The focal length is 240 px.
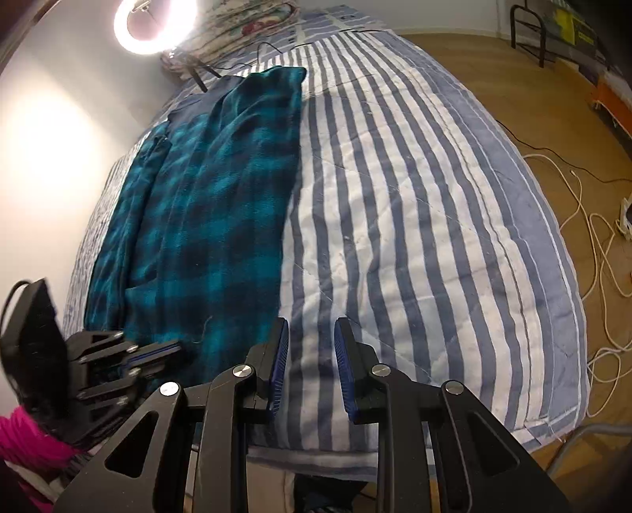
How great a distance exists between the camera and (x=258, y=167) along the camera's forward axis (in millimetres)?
242

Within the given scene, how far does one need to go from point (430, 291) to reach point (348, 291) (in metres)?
0.063

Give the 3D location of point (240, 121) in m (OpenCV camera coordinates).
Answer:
(-0.097, -0.182, 0.276)

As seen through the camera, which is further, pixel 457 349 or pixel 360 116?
pixel 360 116

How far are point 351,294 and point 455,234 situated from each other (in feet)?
0.322

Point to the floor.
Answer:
[525,79]

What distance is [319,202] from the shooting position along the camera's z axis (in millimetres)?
230

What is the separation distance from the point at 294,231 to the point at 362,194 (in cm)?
7.3

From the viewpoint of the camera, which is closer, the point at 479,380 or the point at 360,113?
the point at 479,380

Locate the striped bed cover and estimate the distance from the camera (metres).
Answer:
(415, 221), 0.191 metres

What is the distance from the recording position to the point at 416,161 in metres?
0.217

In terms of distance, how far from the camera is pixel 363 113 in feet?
0.880

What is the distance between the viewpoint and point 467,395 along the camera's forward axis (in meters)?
0.068

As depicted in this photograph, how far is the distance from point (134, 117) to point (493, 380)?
130.5 cm

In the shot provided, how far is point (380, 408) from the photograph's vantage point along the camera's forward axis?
0.074m

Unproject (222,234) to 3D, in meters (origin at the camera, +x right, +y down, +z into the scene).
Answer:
(-0.090, -0.023, 0.227)

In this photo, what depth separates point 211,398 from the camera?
2.99 inches

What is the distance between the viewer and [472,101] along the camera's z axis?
0.715 ft

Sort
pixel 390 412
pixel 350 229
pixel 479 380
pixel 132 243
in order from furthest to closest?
pixel 132 243
pixel 350 229
pixel 479 380
pixel 390 412
